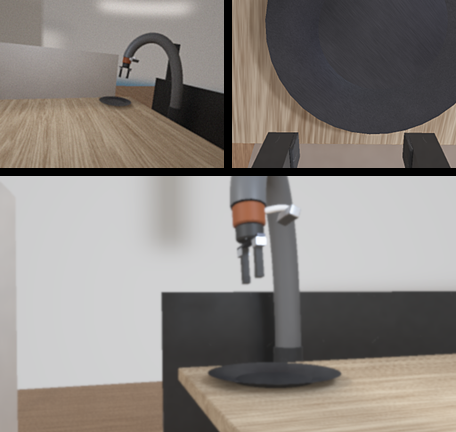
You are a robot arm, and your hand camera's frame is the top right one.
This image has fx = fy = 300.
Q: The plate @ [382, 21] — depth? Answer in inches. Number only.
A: 13.2
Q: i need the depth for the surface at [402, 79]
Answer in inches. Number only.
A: 14.4
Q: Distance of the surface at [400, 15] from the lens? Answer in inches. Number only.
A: 13.2
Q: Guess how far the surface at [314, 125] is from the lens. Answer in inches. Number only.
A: 15.1
